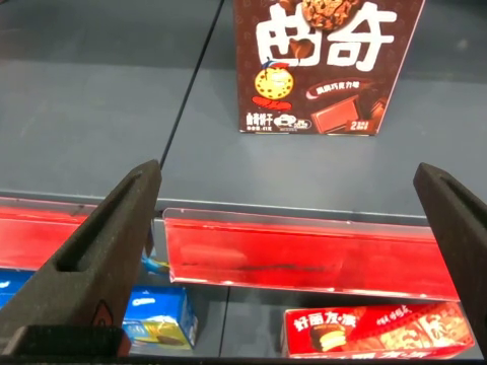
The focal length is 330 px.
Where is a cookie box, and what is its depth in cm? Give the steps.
Pixel: (324, 66)
Endpoints: (236, 67), (401, 67)
Size in the image = 401 - 236 = 165 px
True size ≈ 8.8 cm
Distance from the camera = focal length × true size / size in the image = 330 × 8.8 / 165 = 17.6 cm
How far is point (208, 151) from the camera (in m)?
0.21
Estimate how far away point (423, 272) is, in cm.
18.0
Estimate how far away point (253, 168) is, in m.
0.20
